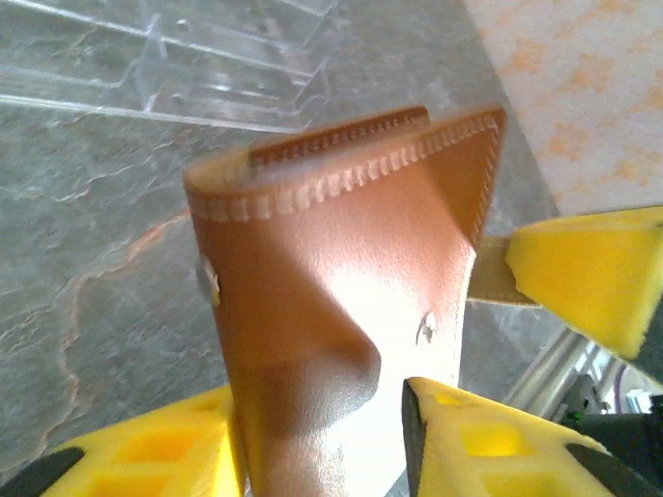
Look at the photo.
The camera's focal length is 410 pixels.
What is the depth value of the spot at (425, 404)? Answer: approximately 0.076 meters
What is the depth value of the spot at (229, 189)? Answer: approximately 0.053 meters
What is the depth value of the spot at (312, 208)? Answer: approximately 0.061 meters
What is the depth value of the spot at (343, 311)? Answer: approximately 0.075 meters
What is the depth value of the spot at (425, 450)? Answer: approximately 0.070 meters
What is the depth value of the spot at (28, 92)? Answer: approximately 0.156 meters
